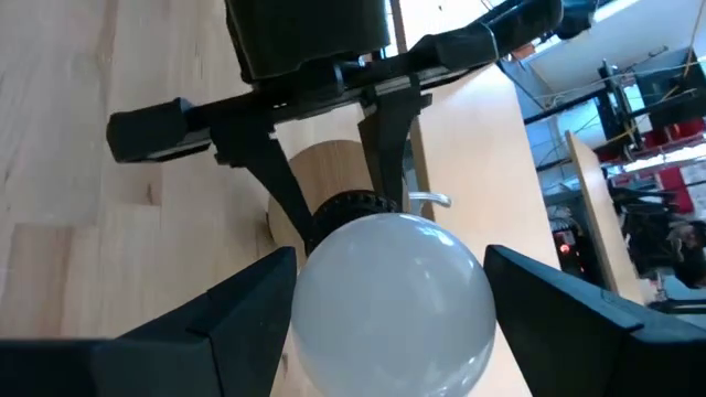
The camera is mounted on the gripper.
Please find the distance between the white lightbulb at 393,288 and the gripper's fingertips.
2.1cm
